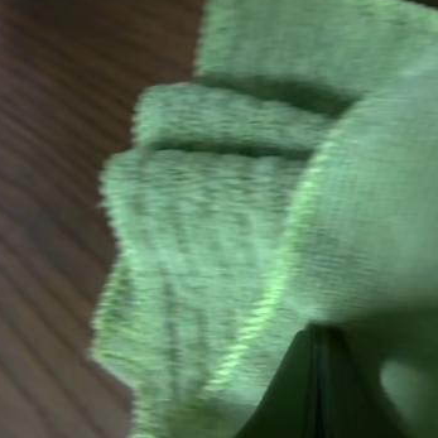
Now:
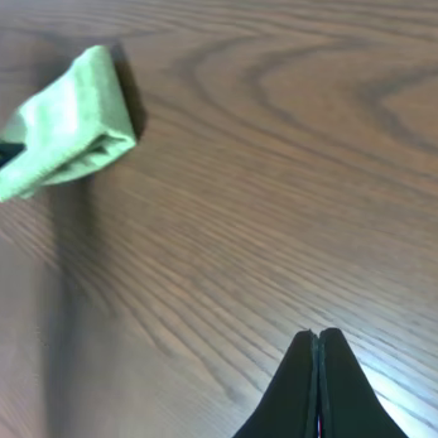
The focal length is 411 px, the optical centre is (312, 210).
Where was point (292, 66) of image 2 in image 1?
out of view
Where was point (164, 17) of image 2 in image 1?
out of view
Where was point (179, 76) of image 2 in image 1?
out of view
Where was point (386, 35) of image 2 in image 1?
out of view
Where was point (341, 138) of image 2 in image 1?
out of view
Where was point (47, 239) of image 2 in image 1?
out of view
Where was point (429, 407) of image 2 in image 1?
out of view
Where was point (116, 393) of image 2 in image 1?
out of view
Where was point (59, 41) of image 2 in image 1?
out of view
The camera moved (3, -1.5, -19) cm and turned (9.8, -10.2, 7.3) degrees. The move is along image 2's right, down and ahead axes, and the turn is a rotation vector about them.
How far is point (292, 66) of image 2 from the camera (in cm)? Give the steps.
Same point in image 1: out of view, so can't triangulate
Depth ≈ 33.0 cm
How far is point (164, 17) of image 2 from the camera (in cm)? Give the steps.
Same point in image 1: out of view, so can't triangulate
Depth ≈ 42.4 cm
